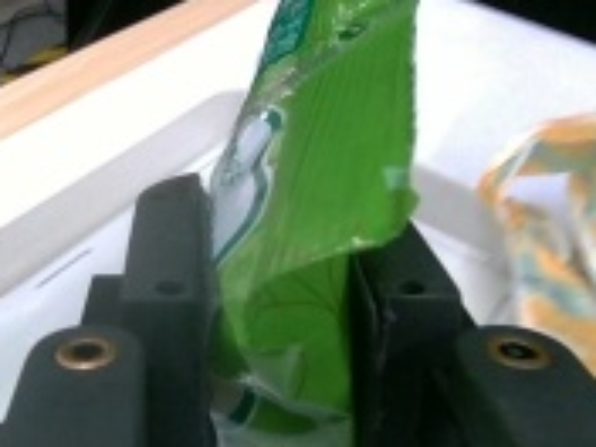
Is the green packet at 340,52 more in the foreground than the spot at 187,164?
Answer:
yes
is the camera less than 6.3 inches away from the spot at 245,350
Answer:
yes
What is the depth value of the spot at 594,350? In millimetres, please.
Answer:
298 millimetres
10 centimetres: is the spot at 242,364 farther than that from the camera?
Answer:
no
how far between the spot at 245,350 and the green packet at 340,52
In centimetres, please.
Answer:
3.7 centimetres
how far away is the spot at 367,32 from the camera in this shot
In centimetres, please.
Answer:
8.9 centimetres
